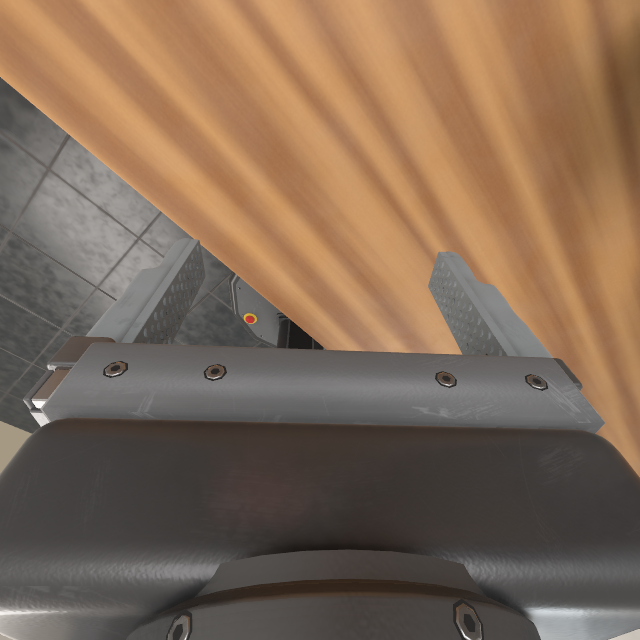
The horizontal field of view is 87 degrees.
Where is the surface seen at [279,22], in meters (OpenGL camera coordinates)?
(-0.030, 0.222, -0.248)

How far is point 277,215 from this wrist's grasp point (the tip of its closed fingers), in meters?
0.197

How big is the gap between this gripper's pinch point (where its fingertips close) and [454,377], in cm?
10.0

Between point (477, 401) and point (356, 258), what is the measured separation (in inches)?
12.23

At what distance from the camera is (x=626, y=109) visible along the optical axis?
28.6cm

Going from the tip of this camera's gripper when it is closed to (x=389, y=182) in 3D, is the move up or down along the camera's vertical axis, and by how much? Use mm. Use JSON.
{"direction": "up", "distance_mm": 105}

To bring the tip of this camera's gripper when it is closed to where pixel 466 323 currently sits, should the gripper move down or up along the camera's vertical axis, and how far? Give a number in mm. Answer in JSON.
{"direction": "down", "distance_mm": 28}

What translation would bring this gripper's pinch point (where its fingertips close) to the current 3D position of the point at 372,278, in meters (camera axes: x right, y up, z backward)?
(0.061, 0.021, -0.223)

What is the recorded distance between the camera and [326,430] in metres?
0.061

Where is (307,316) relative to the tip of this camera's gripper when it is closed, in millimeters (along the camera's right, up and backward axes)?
(-15, -23, -255)

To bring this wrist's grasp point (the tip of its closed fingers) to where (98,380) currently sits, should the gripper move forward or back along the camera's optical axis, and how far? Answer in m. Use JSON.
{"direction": "back", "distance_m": 0.094}

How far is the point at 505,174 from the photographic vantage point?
31.7 centimetres

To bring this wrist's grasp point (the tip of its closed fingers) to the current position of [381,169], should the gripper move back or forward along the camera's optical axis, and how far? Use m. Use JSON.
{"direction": "forward", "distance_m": 0.151}

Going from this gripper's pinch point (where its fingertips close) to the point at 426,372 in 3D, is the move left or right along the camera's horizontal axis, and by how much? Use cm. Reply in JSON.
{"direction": "right", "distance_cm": 2.4}

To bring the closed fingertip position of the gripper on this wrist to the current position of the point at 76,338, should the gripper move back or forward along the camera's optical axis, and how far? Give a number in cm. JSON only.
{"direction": "back", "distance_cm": 7.1}

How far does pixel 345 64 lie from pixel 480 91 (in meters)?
0.114

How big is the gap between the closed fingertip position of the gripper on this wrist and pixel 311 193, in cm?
18.9

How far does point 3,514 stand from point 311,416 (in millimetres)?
47

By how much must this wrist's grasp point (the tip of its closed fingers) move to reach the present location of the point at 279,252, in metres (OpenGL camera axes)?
(-0.044, 0.046, -0.201)

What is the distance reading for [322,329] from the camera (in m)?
0.430
